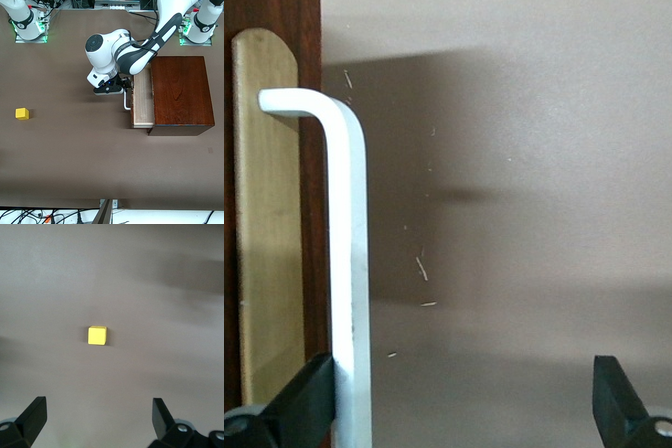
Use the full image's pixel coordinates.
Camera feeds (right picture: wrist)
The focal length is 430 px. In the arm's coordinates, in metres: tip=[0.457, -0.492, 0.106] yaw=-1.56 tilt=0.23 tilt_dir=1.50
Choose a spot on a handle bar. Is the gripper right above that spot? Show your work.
Handle bar: at (350, 266)
Spot straight below the gripper: (521, 287)
Gap right in the image: about -0.027 m
Gap up in the image: about 0.045 m
Image right, in the arm's axes = (cos(yaw), sin(yaw)) = (cos(-1.56), sin(-1.56)) = (0.011, -1.000)
Image up, in the arm's axes = (-sin(yaw), cos(yaw)) = (1.000, 0.011)
Move = gap right * image right + gap up * image up = -0.027 * (0.011, -1.000) + 0.045 * (1.000, 0.011) = (0.045, 0.027) m
New position = tip + move = (0.457, -0.492) + (0.045, 0.027) = (0.502, -0.465) m
Length of the move = sqrt(0.045^2 + 0.027^2) = 0.052 m
Lined up (within 0.02 m)? 0.052 >= 0.02, so no
